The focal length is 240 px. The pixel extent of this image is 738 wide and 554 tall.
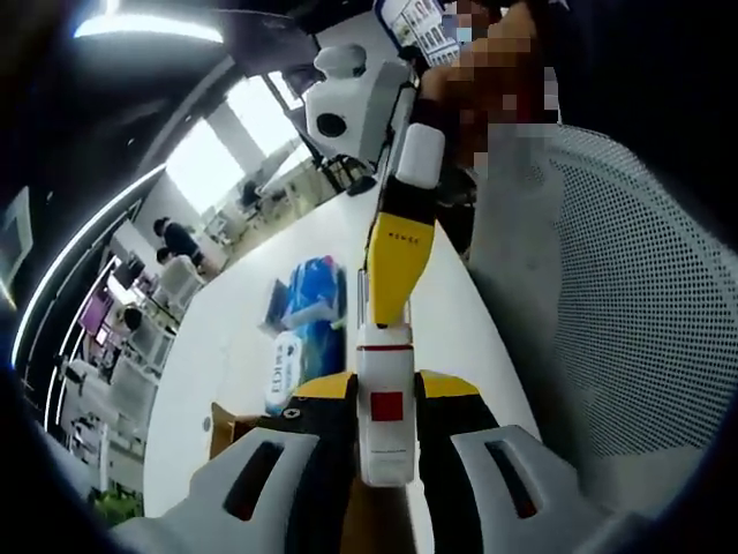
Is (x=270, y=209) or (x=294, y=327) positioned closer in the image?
(x=294, y=327)

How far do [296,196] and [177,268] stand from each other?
167.0 cm

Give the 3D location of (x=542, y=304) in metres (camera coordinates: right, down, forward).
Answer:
(0.157, 0.036, 0.195)

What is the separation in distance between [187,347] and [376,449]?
91.7 centimetres

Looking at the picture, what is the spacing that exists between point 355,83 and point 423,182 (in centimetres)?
8.8

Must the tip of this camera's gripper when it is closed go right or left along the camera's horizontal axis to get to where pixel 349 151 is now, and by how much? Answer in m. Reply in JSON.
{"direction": "left", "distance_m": 0.020}

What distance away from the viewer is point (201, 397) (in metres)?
0.42

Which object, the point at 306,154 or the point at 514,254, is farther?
the point at 306,154

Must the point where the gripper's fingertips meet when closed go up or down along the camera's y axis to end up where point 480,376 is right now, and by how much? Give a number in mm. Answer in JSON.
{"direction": "down", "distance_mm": 70}

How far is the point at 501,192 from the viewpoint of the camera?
0.23m

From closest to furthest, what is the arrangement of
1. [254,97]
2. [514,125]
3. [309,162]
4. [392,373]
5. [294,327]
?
[392,373] → [514,125] → [294,327] → [309,162] → [254,97]

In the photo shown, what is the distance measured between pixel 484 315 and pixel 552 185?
0.18 meters

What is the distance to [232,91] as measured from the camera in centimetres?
331.4

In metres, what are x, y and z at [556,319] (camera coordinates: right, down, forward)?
(0.160, 0.047, 0.175)

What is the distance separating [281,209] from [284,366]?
4.24 m

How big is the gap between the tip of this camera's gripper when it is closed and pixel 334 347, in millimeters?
234

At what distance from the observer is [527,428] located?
0.547ft

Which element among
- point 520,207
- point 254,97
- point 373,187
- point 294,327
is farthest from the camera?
point 254,97

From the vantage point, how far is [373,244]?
10.6 cm

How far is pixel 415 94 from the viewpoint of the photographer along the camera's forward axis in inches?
4.86

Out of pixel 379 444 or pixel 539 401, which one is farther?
pixel 539 401

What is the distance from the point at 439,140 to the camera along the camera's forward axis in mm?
106

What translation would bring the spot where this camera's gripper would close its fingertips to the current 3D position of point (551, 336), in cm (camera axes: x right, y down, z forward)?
(16.5, 1.5, 5.7)

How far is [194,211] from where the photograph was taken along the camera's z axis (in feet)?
14.77

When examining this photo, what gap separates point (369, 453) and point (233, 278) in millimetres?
903

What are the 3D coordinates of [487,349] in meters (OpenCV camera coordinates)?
(0.124, 0.094, 0.251)

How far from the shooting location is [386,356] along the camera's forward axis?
11.0 centimetres
